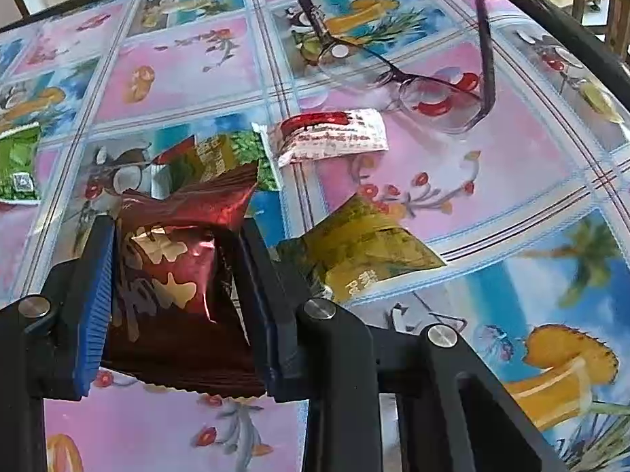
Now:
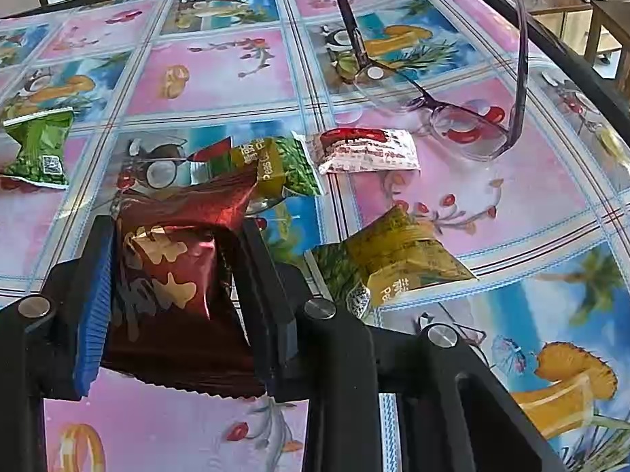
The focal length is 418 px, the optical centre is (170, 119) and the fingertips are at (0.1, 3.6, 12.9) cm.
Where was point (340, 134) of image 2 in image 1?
[300, 121]
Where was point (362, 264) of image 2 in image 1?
[318, 260]
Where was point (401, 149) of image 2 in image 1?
[365, 130]
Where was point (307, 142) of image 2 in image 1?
[268, 133]
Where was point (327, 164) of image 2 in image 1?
[287, 154]
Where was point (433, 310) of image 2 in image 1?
[406, 300]
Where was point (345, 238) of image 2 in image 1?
[305, 231]
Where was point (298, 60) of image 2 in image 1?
[262, 47]
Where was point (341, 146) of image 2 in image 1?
[301, 134]
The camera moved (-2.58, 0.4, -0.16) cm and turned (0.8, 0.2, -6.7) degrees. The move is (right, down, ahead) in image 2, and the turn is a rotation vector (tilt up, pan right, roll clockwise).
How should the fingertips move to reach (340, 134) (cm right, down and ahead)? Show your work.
Match in image 1: (300, 121)
Lens distortion: too large to triangulate
Depth ≈ 21.5 cm
Right of the camera ≈ 9.2 cm
Down from the camera ≈ 0.8 cm
From the fingertips = (right, down, depth) - fingertips = (9.2, 0.8, 21.5) - (0.1, 3.6, 12.9) = (9.1, -2.8, 8.6) cm
Between the fingers? no
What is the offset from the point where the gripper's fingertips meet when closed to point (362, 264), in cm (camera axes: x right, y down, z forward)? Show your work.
Match in image 1: (318, 260)
Lens distortion: too large to triangulate
Depth ≈ 14.3 cm
Right of the camera ≈ 7.4 cm
Down from the camera ≈ 5.6 cm
From the fingertips = (right, down, depth) - fingertips = (7.4, 5.6, 14.3) - (0.1, 3.6, 12.9) = (7.3, 2.0, 1.4) cm
Between the fingers? no
